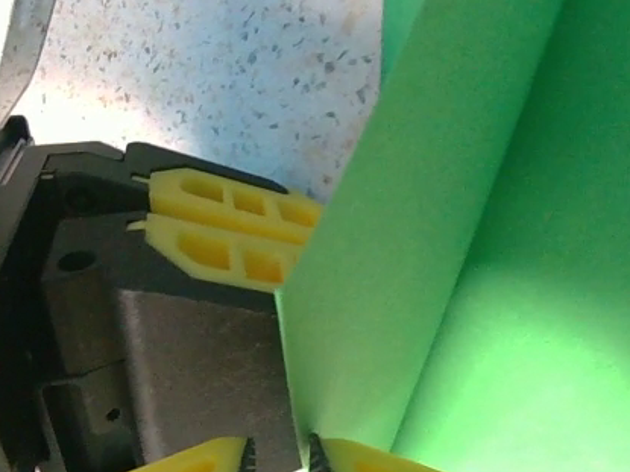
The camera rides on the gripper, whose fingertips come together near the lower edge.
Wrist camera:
[request] Would you need to slide right to line up with the green paper located at 586,387?
[reply] yes
[request] how far is the green paper located at 586,387 in front of gripper along the direction its pointing
Measure in metres. Roughly is fine.
[reply] 0.02 m
